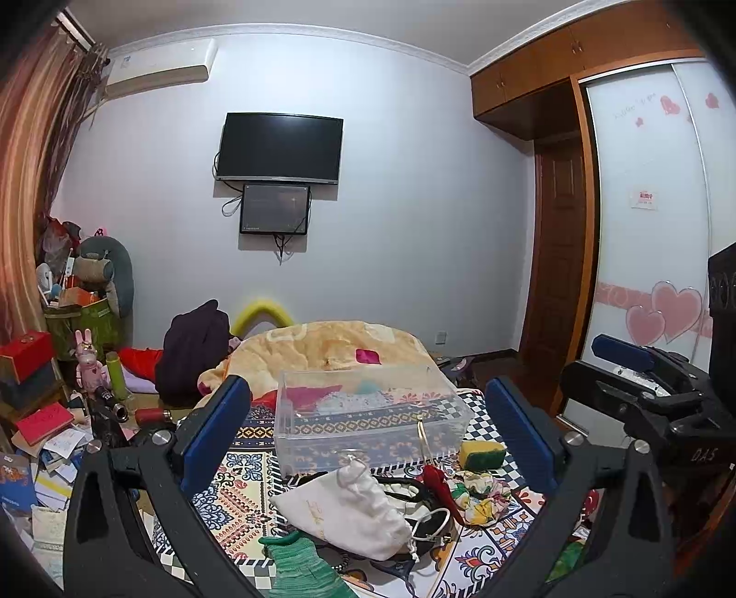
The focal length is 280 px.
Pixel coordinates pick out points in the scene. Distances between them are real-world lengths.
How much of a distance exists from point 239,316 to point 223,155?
97.9cm

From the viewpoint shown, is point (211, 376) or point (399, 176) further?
point (399, 176)

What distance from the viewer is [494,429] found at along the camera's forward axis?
1.338 feet

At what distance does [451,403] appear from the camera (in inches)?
15.55

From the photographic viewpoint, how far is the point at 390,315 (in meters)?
1.949

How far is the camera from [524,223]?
7.303 ft

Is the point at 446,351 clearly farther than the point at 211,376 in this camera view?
Yes

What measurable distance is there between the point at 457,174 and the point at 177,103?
6.786ft

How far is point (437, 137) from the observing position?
180.8cm

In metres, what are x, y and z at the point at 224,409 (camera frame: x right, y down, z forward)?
(-0.051, 0.039, 0.085)

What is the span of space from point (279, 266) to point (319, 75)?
52.85 inches

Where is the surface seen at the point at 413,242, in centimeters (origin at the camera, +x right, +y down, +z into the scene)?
(30.8, -37.6, 190.0)

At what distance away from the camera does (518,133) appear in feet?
6.466

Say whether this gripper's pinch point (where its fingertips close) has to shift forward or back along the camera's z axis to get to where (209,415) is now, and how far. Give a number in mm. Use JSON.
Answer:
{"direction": "back", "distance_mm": 53}

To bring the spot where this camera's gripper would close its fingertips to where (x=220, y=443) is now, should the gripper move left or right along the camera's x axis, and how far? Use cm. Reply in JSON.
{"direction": "left", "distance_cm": 5.0}

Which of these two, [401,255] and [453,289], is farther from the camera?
[453,289]

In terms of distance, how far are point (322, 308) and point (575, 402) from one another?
5.393 feet

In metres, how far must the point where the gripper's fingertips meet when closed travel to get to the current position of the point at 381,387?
0.361

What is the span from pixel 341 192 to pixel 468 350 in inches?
63.13

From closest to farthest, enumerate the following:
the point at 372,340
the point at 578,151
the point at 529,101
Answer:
the point at 372,340
the point at 529,101
the point at 578,151

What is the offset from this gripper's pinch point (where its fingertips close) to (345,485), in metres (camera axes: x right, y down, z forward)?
(-0.022, 0.140, 0.089)

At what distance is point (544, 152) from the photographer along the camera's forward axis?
1.938 metres

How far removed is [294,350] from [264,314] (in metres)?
0.822

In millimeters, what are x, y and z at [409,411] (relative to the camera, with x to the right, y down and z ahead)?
(71, 199, 462)

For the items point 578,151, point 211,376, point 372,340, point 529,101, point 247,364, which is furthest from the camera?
point 578,151

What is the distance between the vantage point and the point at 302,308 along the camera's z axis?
1.743 meters

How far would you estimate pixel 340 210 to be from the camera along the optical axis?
1.699m
